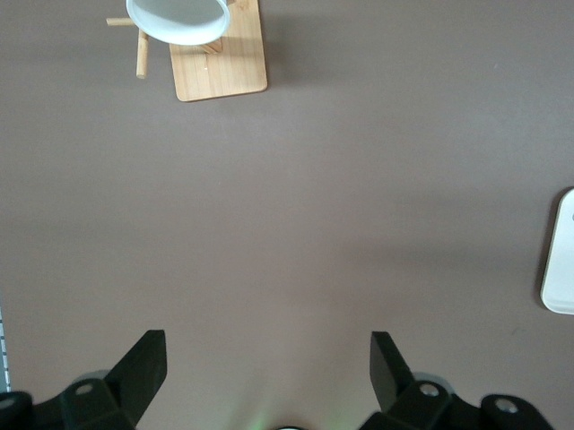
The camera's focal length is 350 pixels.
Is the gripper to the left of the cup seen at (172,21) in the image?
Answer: No.
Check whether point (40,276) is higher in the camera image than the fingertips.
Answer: Yes.
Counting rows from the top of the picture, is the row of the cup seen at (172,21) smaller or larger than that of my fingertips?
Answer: Smaller.
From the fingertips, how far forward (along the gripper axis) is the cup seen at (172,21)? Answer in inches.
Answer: 9.0
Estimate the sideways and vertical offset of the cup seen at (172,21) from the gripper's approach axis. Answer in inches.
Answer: 4.6 left, 10.0 up
